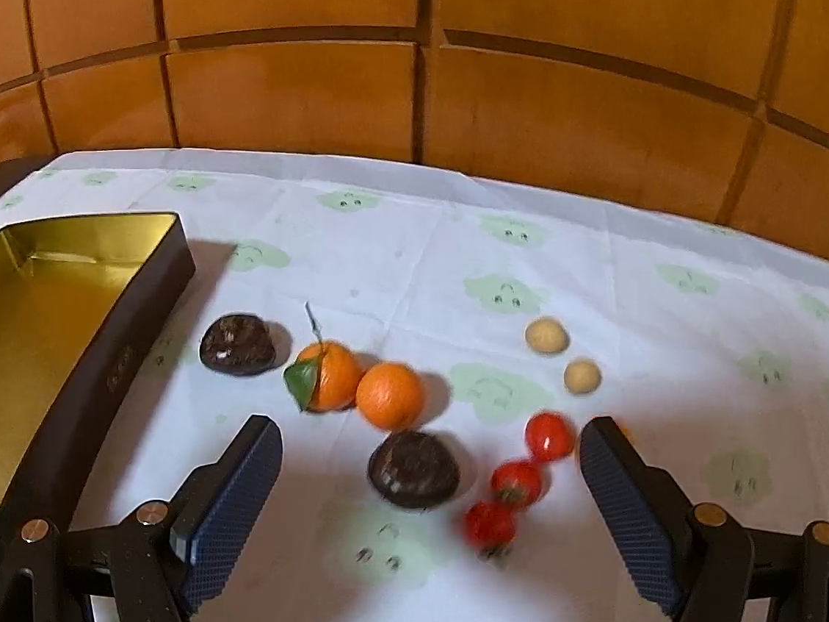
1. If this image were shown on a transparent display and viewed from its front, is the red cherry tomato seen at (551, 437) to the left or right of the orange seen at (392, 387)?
right
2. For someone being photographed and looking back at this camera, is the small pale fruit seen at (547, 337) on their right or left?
left
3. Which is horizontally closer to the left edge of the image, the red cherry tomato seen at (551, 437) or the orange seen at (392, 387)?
the orange
